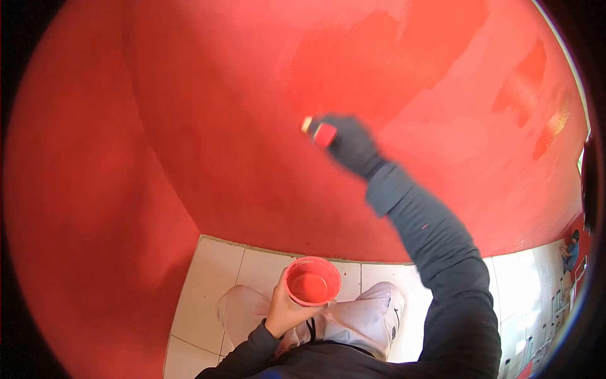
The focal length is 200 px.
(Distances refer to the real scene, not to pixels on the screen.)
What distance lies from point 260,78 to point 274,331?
480 millimetres

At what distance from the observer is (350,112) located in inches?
14.78

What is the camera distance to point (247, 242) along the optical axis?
0.887 metres

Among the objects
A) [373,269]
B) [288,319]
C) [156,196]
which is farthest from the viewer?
[373,269]

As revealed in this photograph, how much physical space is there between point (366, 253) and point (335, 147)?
702mm

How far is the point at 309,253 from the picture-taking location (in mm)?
870

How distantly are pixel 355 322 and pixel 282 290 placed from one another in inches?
13.95

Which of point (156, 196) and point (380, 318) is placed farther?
point (156, 196)

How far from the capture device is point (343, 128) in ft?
0.928

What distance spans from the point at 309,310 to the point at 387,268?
30.87 inches

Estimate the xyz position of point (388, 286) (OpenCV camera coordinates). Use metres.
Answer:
(0.316, 0.360, 0.570)

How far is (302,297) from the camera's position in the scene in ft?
1.003

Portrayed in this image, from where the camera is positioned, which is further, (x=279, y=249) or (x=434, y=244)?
(x=279, y=249)

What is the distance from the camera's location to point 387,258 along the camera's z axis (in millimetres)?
856

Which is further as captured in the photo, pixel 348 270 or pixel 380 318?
pixel 348 270

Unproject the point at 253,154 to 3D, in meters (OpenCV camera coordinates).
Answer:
(-0.125, -0.083, 0.507)

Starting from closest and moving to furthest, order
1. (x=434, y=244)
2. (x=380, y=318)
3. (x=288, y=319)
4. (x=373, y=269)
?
(x=434, y=244) < (x=288, y=319) < (x=380, y=318) < (x=373, y=269)

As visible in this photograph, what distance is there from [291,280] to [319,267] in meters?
0.054

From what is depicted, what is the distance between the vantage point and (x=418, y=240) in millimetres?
255

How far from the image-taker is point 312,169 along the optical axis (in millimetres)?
498

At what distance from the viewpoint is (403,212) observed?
268 millimetres

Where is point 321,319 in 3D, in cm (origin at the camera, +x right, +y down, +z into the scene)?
(6.3, 39.3, 46.7)

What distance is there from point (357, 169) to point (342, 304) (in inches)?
18.46
